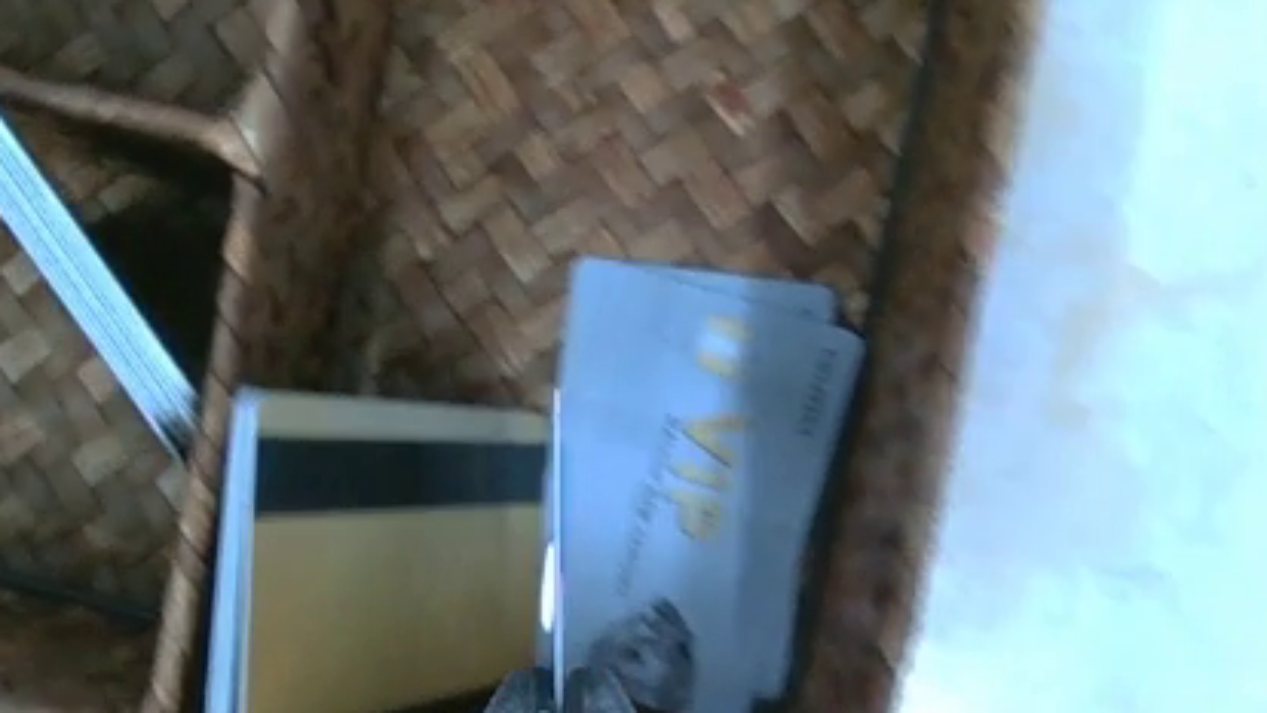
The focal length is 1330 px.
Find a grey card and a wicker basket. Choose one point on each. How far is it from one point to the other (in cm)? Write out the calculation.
Grey card: pixel (693, 485), depth ≈ 26.6 cm
Wicker basket: pixel (647, 41), depth ≈ 26.4 cm
Difference in the image plane ≈ 8.9 cm
Depth difference = 26.6 − 26.4 = 0.2 cm
Distance = √(difference in the image plane² + depth difference²) = √(8.9² + 0.2²) = 8.9 cm
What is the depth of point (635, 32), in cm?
26.4
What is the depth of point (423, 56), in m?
0.265
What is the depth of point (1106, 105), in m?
0.271
